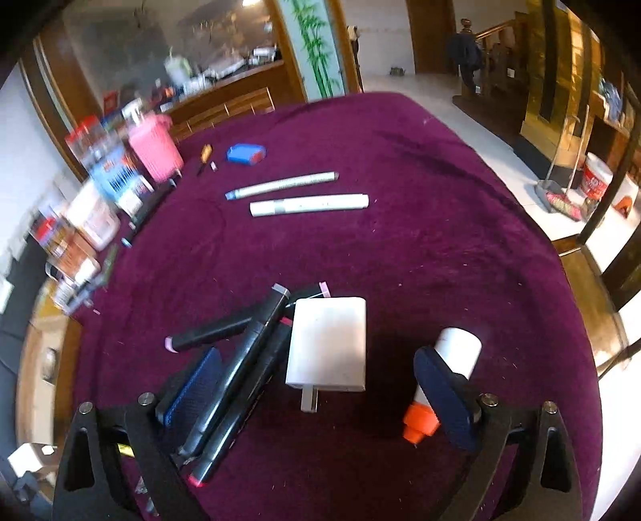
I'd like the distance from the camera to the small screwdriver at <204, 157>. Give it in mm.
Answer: The camera is 405 millimetres from the small screwdriver at <204, 157>.
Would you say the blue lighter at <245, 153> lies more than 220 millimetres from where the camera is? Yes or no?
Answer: yes
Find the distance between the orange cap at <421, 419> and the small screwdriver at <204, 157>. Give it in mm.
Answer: About 510 millimetres, straight-line.
